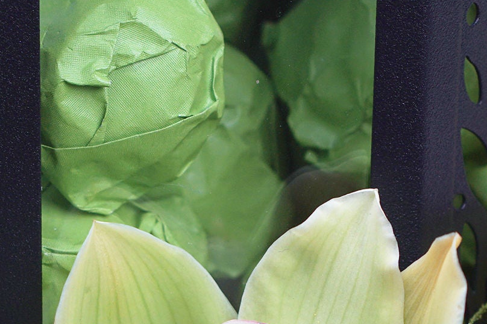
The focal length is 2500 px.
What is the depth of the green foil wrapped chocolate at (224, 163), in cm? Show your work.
Opposite edges: (270, 83), (202, 263)
Actual size: about 3.8 cm
Apparent size = sqrt((270 - 202)^2 + (263 - 83)^2) = 192 px
Distance from the camera = focal length * actual size / apparent size = 2500 * 3.8 / 192 = 49.5 cm
